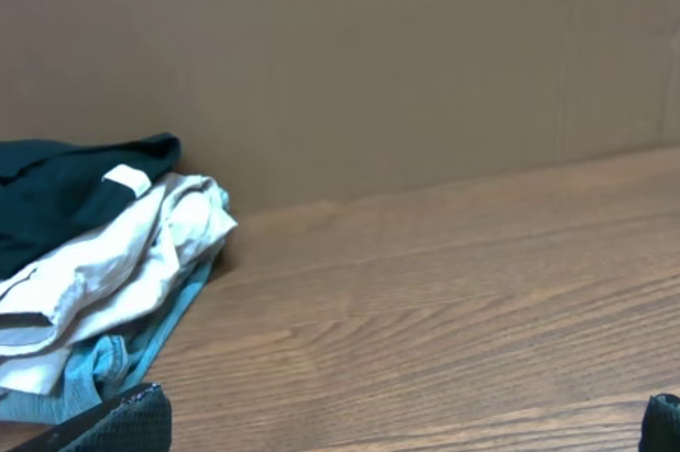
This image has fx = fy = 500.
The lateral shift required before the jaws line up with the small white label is 25 cm left.
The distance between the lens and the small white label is 43 cm.
